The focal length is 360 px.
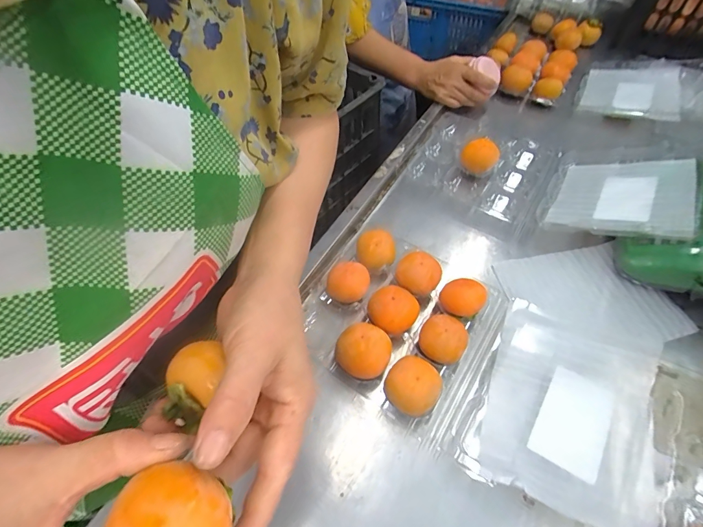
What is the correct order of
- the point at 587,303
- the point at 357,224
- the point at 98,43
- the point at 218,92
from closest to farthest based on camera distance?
1. the point at 98,43
2. the point at 218,92
3. the point at 587,303
4. the point at 357,224

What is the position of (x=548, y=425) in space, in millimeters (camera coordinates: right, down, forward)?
(202, 166, 373)

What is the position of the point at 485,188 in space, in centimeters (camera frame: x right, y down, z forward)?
(21.7, -12.2, 58.7)

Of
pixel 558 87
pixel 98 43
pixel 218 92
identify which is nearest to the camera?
pixel 98 43

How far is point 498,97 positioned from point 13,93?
2.903ft

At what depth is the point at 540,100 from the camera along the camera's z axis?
0.844 metres

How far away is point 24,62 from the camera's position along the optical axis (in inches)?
5.22

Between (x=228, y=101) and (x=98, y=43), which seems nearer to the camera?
(x=98, y=43)

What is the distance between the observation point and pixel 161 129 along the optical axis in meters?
0.164

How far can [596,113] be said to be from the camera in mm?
782

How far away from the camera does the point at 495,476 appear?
1.070ft

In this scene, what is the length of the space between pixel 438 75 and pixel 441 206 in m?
0.306

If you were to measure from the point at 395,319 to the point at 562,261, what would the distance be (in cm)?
27.9

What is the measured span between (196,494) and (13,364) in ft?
0.333

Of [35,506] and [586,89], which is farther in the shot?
[586,89]

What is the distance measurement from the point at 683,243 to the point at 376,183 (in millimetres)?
405

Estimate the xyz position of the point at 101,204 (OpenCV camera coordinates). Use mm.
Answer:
(-111, -26, 161)

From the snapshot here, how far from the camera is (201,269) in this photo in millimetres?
201

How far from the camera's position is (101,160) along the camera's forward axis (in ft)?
0.511

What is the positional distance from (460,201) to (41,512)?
568 mm

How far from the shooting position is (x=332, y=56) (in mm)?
267

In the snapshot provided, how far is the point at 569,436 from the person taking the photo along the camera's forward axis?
0.364 metres
